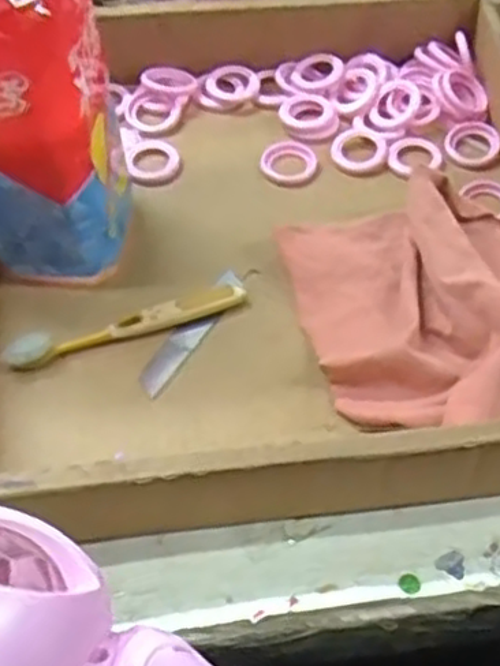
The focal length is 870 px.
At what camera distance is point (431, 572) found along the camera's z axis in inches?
16.40

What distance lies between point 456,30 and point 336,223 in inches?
7.55

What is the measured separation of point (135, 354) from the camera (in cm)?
50.2

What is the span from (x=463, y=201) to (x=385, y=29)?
6.11 inches

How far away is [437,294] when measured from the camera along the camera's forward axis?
1.631 feet

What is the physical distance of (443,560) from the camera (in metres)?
0.420

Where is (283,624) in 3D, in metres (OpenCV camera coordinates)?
(0.016, 0.140, 0.403)

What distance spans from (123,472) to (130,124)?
12.14 inches

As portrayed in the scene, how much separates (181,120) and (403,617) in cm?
37.7

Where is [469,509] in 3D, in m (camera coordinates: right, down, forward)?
(0.114, 0.092, 0.438)

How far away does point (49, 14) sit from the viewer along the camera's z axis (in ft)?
1.446

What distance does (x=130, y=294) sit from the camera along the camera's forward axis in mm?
542

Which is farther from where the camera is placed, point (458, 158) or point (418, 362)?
point (458, 158)

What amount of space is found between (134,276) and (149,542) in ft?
0.596

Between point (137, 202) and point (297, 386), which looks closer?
point (297, 386)

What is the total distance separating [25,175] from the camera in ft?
1.564

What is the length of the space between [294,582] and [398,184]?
28.4 centimetres

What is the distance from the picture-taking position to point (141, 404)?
48.1 centimetres

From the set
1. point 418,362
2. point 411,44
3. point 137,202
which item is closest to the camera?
point 418,362

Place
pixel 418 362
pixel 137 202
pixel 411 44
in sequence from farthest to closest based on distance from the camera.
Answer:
pixel 411 44 → pixel 137 202 → pixel 418 362

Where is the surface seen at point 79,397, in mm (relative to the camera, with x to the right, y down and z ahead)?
(-92, 37, 489)

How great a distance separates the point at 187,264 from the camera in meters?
0.556
